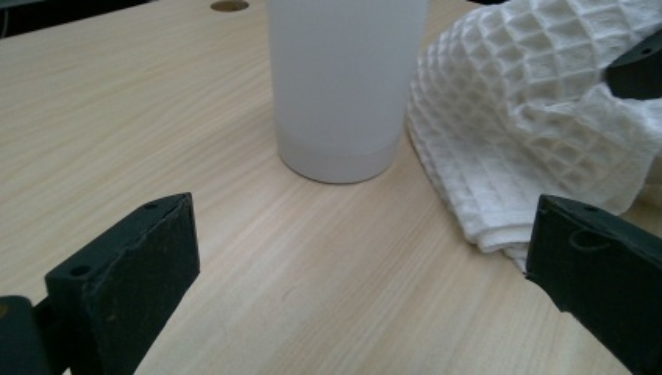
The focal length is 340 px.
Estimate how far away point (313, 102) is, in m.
0.178
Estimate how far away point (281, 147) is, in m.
0.217
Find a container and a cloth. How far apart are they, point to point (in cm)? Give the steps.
Container: pixel (344, 85), depth ~ 16.8 cm
Cloth: pixel (537, 125), depth ~ 17.2 cm
Gap in the image plane ~ 10.1 cm
Depth gap = 17.2 - 16.8 = 0.4 cm
Straight-line distance = sqrt(gap in the image plane**2 + depth gap**2) = sqrt(10.1**2 + 0.4**2) = 10.1 cm
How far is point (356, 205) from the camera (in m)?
0.201
